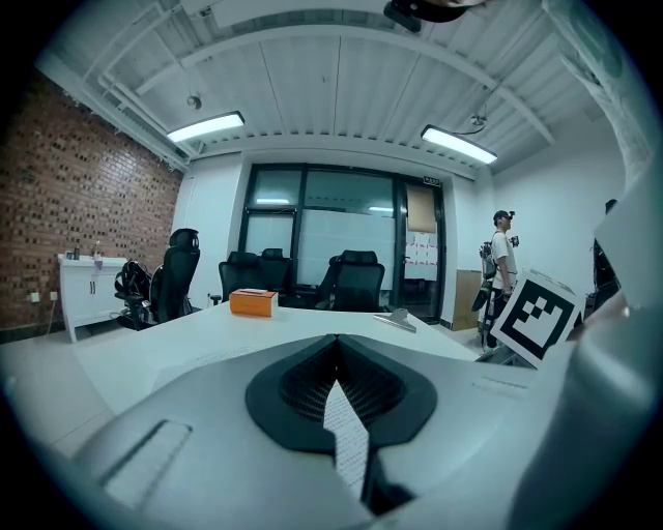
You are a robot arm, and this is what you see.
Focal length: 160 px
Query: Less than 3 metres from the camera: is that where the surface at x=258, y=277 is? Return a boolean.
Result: True
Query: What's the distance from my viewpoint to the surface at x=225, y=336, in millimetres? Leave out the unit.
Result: 306
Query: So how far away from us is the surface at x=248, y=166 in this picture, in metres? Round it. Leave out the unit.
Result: 2.17
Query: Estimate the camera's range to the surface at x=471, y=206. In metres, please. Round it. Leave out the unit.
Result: 2.12
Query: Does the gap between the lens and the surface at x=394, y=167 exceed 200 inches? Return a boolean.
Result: False
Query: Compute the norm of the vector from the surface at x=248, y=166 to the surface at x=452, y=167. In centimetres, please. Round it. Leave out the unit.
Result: 345
